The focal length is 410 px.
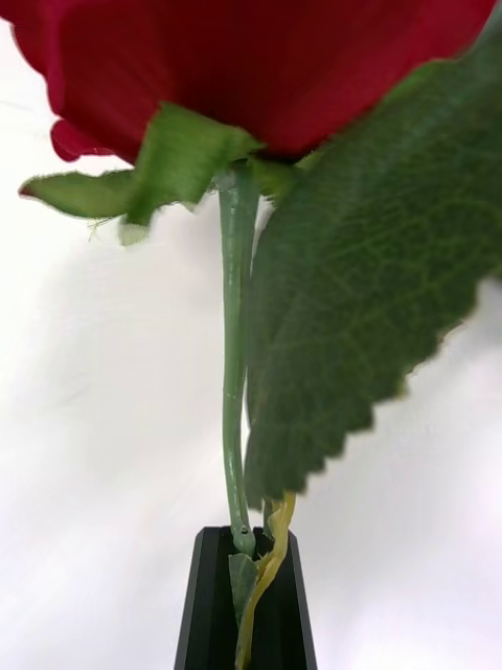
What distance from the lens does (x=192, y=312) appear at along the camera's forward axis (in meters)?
0.167

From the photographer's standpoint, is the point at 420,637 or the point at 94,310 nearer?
the point at 94,310

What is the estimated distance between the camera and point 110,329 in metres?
0.164

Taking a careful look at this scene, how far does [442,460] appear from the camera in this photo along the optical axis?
0.596 ft

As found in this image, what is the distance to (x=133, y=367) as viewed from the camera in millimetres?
166

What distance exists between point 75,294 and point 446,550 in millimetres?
196

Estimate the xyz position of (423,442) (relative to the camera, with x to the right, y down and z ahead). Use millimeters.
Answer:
(77, 47, 180)

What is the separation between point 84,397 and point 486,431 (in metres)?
0.175

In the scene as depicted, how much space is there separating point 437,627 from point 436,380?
0.377 ft

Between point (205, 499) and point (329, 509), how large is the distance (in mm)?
54

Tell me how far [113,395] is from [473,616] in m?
0.192

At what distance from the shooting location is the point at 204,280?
16.6cm

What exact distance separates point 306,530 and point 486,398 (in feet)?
0.324

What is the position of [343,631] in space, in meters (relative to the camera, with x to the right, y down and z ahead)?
(0.042, 0.133, 0.182)

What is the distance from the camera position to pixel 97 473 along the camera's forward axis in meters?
0.167

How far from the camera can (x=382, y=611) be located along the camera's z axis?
0.183m

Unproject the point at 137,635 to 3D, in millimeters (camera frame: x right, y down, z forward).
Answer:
(-47, 128, 172)

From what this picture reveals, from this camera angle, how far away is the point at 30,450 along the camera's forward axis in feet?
0.536

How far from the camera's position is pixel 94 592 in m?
0.169
